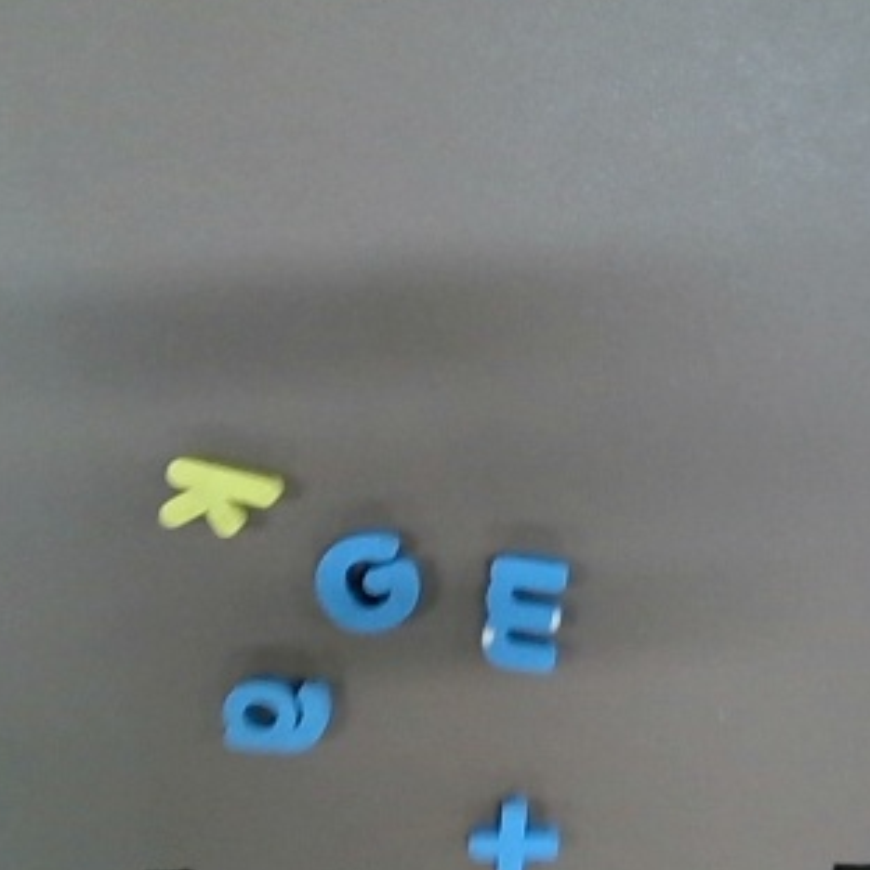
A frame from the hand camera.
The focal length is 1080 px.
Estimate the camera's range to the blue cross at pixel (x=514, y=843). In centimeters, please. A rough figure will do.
Somewhere near 36 centimeters.

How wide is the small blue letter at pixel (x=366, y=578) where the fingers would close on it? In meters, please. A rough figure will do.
0.03 meters wide.

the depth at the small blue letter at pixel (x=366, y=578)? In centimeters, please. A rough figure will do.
That's 33 centimeters.

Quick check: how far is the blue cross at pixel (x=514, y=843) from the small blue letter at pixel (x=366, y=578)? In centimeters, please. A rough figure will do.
Approximately 10 centimeters.

